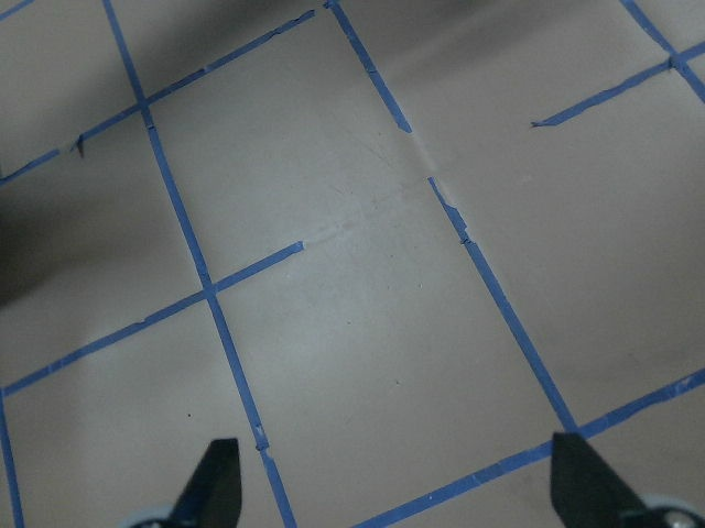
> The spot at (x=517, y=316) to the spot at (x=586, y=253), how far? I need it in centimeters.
Roughly 7.9 cm
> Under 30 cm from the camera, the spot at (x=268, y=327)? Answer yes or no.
No
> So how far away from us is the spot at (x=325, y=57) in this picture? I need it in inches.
Roughly 21.0 in
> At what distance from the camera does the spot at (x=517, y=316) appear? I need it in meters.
Roughly 0.427 m
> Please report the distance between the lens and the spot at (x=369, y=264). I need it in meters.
Roughly 0.466 m
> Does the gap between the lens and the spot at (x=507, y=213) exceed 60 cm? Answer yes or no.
No
